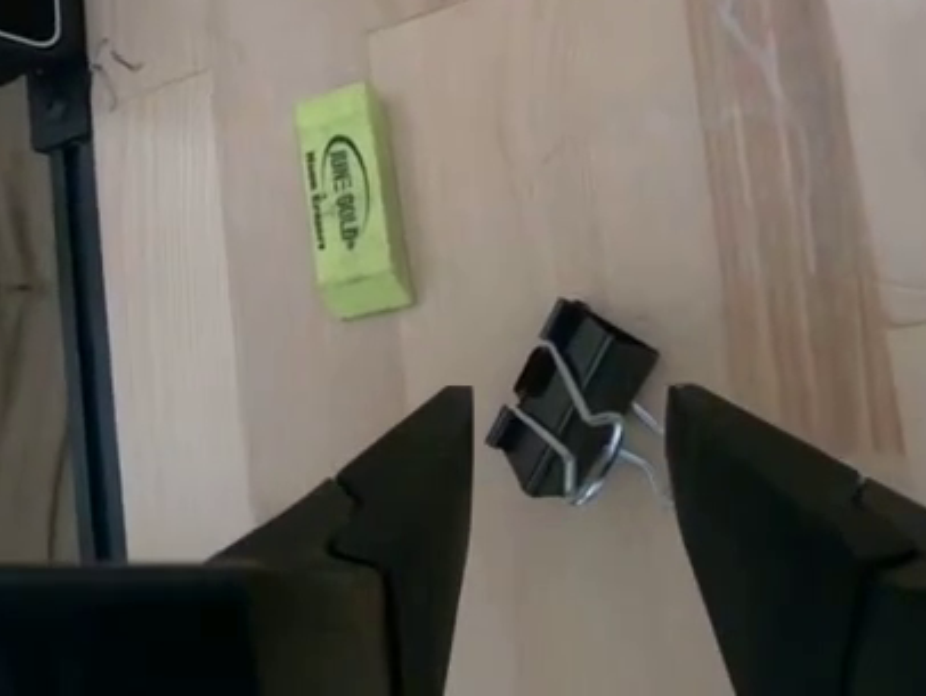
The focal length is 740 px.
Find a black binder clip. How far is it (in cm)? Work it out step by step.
Pixel: (569, 400)
Edge pixels: (569, 299), (575, 502)
Span in the image = sqrt((575 - 569)^2 + (502 - 299)^2) = 203 px
Actual span ≈ 3.8 cm
Distance from the camera = focal length * actual span / span in the image = 740 * 3.8 / 203 = 13.9 cm
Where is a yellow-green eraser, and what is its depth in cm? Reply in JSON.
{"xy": [352, 199], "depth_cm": 15.8}
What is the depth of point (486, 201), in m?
0.152
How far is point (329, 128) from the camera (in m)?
0.160
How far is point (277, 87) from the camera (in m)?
0.174
